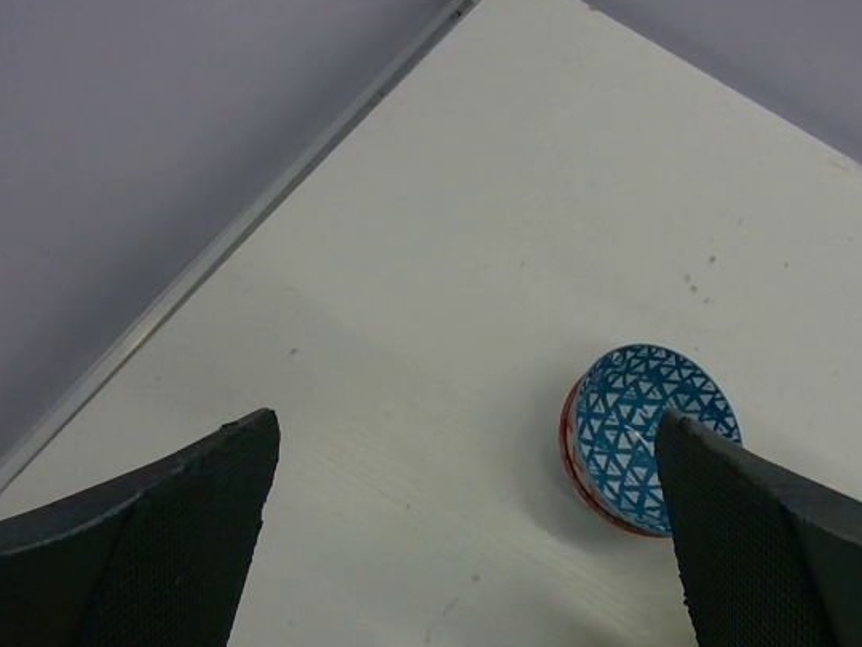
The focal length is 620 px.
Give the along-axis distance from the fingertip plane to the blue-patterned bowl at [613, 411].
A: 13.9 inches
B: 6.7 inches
B

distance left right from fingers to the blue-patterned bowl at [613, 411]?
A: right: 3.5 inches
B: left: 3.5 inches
A

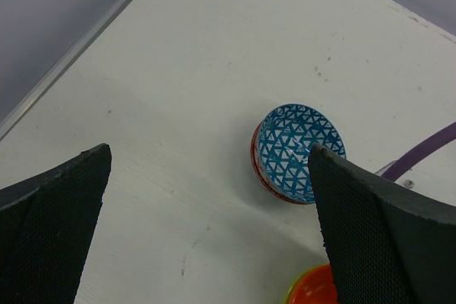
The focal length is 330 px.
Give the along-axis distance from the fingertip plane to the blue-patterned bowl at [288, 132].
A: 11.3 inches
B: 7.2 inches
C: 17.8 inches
B

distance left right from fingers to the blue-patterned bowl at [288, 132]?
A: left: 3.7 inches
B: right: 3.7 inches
B

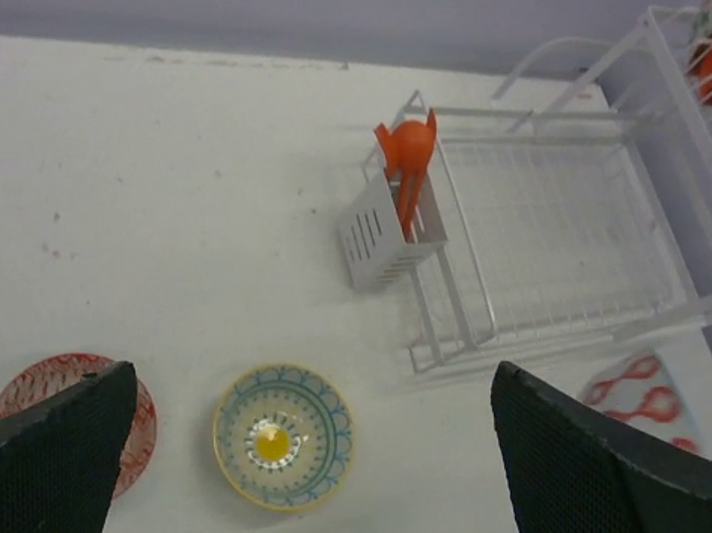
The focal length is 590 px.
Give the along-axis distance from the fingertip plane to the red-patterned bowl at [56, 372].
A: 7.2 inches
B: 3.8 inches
A

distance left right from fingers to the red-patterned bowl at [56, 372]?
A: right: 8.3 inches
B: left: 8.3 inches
B

